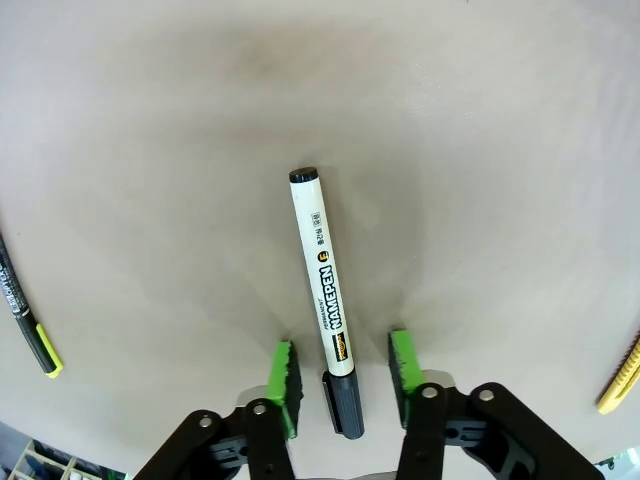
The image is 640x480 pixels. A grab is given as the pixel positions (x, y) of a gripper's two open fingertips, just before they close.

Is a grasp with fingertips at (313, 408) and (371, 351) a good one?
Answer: No

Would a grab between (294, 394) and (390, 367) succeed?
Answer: Yes

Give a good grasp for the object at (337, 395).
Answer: [[296, 334], [375, 325]]

